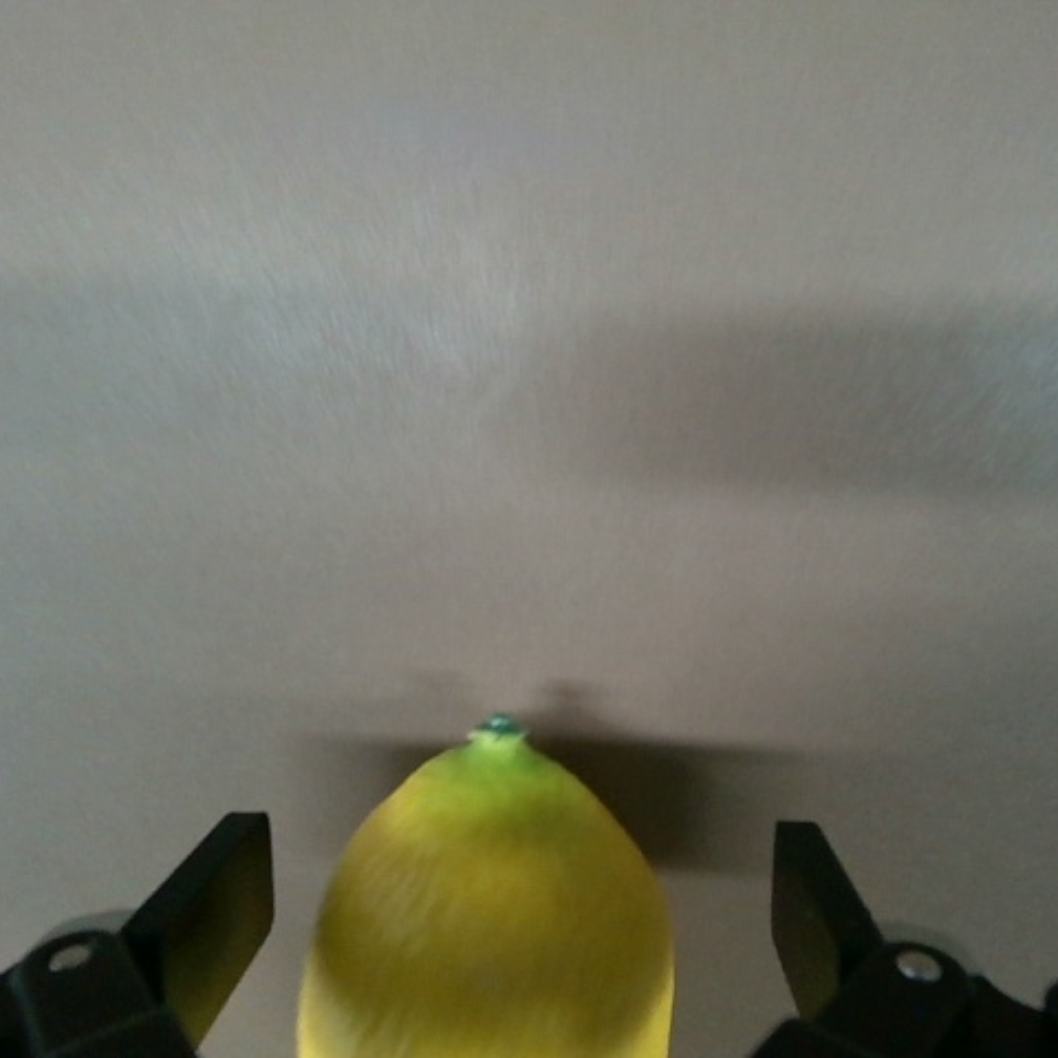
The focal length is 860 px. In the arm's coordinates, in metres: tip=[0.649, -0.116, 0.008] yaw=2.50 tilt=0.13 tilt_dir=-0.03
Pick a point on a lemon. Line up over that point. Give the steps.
Lemon: pixel (488, 926)
Where the gripper would land: (524, 861)
Offset right in the image ≈ 0.001 m
Offset up in the image ≈ 0.012 m, after correcting for the viewing angle (in raw pixels, the point is below the landing spot)
Image right, in the arm's axes = (cos(yaw), sin(yaw)) = (cos(2.50), sin(2.50)) = (-0.801, 0.598)
Image up, in the arm's axes = (-sin(yaw), cos(yaw)) = (-0.598, -0.801)
Move = offset right × image right + offset up × image up = 0.001 × (-0.801, 0.598) + 0.012 × (-0.598, -0.801) = (-0.008, -0.009) m
Goal = tip + move = (0.649, -0.116) + (-0.008, -0.009) = (0.641, -0.125) m
Distance to move = √((-0.008)² + (-0.009)²) = 0.012 m
Lined up already (within 0.02 m)? 0.012 < 0.02, so yes
